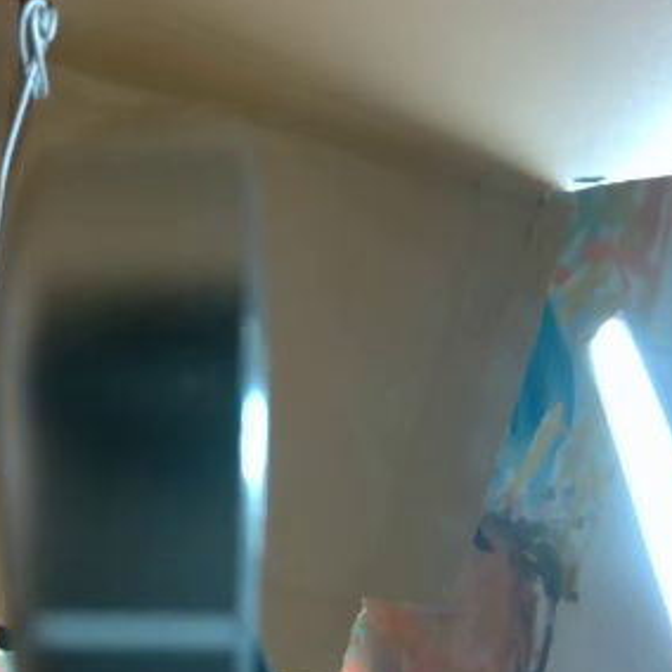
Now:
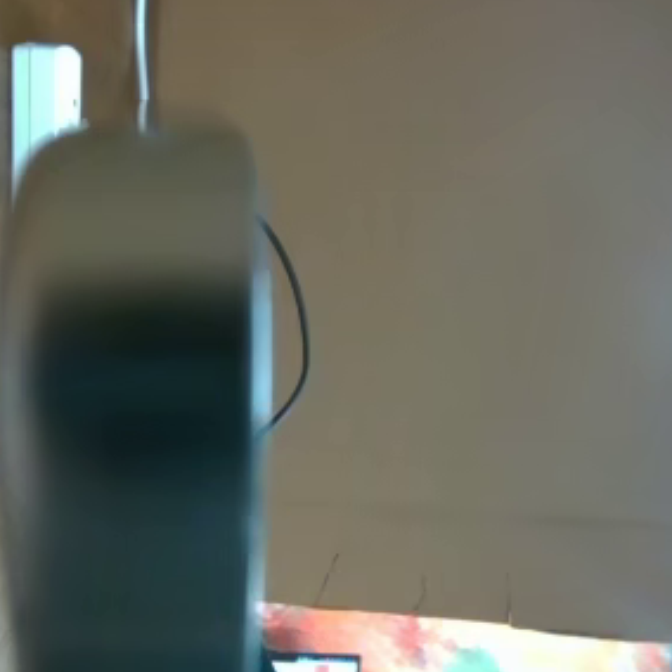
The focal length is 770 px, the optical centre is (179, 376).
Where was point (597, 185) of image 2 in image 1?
[299, 342]
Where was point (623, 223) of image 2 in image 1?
[313, 371]
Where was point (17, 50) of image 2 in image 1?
out of view
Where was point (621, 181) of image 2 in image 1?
[314, 342]
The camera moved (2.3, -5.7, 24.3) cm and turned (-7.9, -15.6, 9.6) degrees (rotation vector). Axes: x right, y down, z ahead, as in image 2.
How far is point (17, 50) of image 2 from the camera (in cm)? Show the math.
Same point in image 1: out of view, so can't triangulate
Depth by eye ~ 38.3 cm
